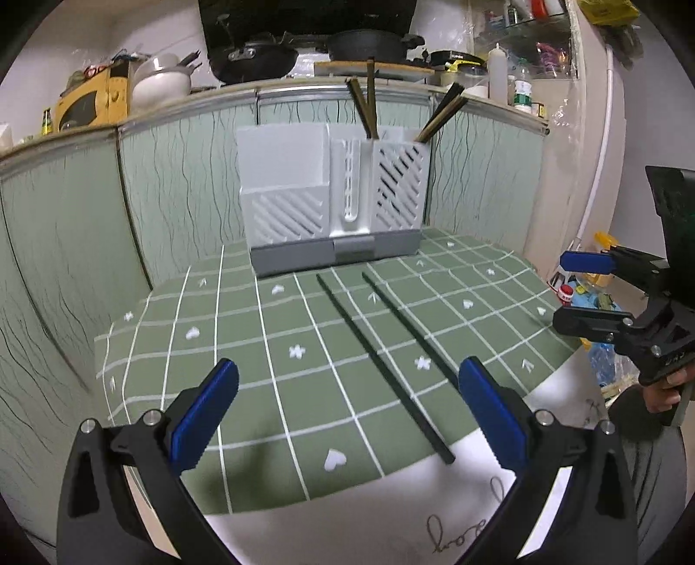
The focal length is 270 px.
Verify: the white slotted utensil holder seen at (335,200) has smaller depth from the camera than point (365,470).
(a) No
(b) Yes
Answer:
(a)
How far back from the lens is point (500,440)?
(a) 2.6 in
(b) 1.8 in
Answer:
(a)
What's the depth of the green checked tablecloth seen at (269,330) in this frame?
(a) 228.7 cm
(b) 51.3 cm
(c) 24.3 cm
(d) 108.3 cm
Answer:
(c)
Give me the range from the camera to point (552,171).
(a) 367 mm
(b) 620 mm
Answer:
(b)
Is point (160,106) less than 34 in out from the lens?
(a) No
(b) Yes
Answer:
(b)
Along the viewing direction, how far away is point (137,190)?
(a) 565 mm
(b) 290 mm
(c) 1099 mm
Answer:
(a)
